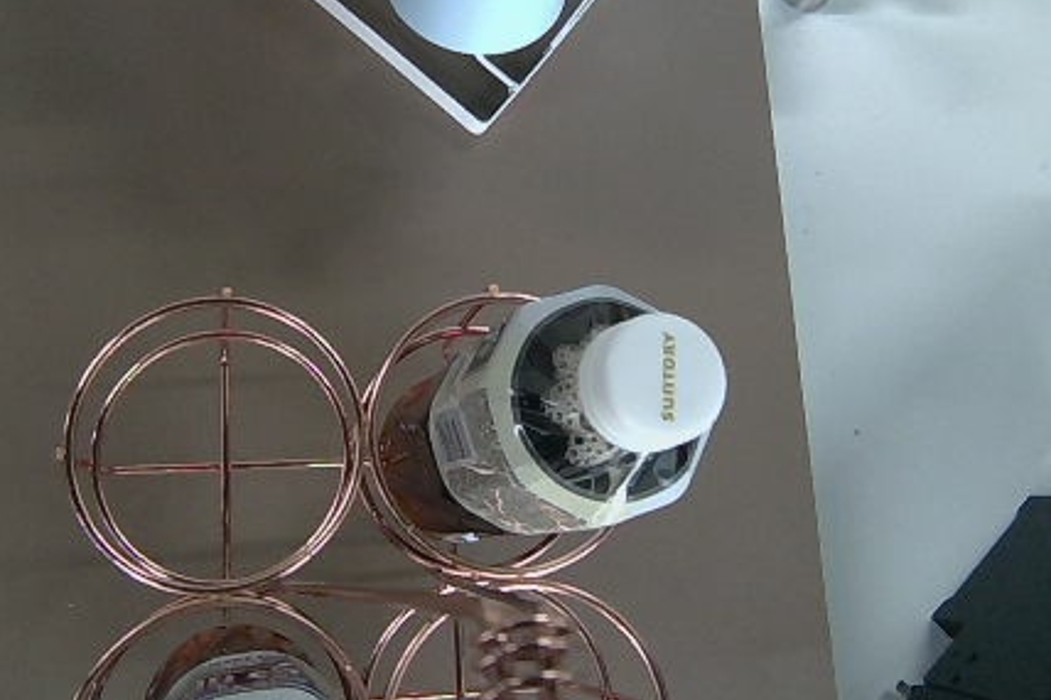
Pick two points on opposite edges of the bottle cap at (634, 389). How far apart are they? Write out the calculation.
Physical size ≈ 3.7 cm
Opposite edges: (583, 408), (721, 357)
Apparent size = √((721 − 583)² + (408 − 357)²) = 147 px
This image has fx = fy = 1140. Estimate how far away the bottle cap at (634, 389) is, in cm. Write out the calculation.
Depth = focal length × physical size ÷ apparent size = 1140 × 3.7 ÷ 147 = 28.7 cm
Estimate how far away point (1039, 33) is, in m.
0.748
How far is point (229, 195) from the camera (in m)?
0.511
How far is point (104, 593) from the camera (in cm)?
46.7
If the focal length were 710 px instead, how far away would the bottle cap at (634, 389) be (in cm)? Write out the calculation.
Depth = focal length × physical size ÷ apparent size = 710 × 3.7 ÷ 147 = 17.9 cm
